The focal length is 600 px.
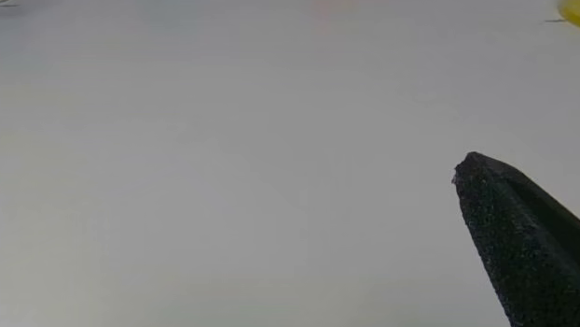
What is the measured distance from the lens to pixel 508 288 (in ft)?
0.363

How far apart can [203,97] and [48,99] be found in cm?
10.3

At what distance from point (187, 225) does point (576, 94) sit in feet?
0.871

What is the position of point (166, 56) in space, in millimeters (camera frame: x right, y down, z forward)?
(-90, -77, 429)

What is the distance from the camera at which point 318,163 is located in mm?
342

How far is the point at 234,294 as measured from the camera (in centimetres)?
26.5

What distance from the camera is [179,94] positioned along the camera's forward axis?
38.9 cm

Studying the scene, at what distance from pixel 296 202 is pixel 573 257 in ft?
0.721

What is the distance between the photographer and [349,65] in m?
0.429

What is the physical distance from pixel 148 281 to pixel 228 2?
0.998 feet

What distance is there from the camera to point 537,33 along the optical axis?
48.2 centimetres

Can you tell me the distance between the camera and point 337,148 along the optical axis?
354mm

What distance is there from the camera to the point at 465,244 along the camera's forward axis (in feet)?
0.991

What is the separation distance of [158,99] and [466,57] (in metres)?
0.215

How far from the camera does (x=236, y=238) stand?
29.2 cm

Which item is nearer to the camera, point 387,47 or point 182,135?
point 182,135

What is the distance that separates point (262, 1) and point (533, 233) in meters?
0.433

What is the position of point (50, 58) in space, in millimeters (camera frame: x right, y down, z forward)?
(-175, -78, 420)

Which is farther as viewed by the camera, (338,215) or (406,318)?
(338,215)

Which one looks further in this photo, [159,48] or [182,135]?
[159,48]

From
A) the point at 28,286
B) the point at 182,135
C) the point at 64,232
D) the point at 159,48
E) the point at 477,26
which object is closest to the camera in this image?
the point at 28,286

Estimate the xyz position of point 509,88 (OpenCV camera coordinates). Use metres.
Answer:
(0.136, -0.047, 0.417)

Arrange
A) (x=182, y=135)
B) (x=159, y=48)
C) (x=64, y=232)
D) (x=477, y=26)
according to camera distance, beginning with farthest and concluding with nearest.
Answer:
1. (x=477, y=26)
2. (x=159, y=48)
3. (x=182, y=135)
4. (x=64, y=232)
